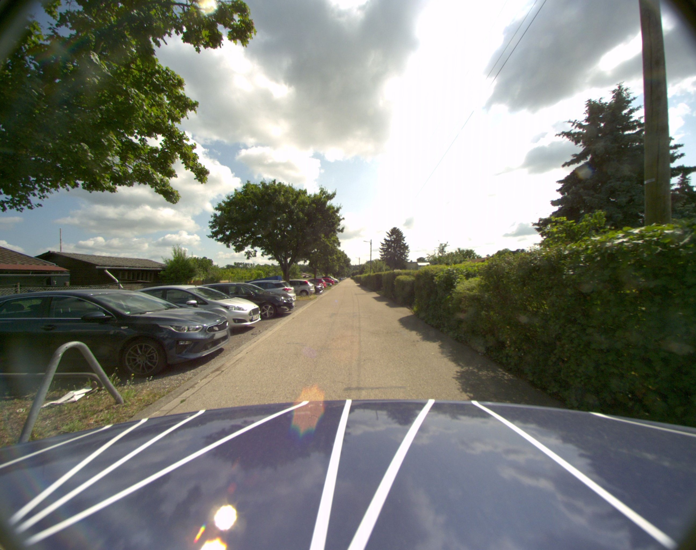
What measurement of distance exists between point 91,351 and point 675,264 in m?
6.89

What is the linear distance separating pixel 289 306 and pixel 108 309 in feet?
17.6

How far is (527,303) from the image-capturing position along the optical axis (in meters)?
3.37

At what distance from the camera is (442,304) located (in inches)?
265

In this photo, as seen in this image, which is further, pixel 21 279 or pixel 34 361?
pixel 21 279

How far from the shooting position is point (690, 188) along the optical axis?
20.2 m

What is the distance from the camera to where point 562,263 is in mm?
2726

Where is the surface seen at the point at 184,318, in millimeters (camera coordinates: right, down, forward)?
(-3312, 811, 4904)

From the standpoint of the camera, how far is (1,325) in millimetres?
4026

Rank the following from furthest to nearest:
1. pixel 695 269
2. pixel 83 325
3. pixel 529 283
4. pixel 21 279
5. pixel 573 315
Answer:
pixel 21 279
pixel 83 325
pixel 529 283
pixel 573 315
pixel 695 269

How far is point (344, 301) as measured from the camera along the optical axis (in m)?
16.0

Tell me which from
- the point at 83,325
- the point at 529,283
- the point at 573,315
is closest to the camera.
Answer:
the point at 573,315

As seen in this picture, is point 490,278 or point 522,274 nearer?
point 522,274

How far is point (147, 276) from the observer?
45.9ft

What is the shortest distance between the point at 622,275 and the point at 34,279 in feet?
48.3

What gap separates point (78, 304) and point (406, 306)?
10728 millimetres

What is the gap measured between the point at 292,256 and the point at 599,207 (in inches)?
738

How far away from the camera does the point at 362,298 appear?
1736 centimetres

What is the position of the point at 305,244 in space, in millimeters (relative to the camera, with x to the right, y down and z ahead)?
(-3092, -2296, 17108)

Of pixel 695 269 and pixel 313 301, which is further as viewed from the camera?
pixel 313 301

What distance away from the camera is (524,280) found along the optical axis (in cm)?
319

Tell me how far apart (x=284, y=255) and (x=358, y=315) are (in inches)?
326

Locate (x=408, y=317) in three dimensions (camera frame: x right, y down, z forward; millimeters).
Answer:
(2256, 1514, 9311)
